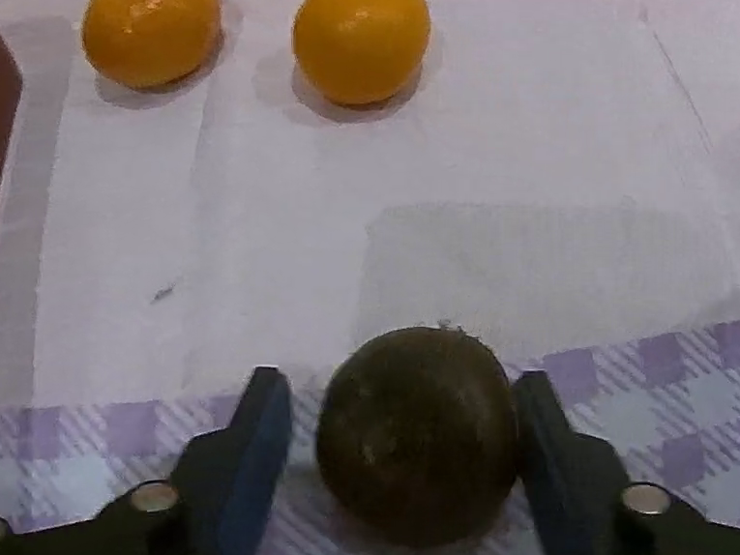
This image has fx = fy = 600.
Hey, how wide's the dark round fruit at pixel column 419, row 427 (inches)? 1.5
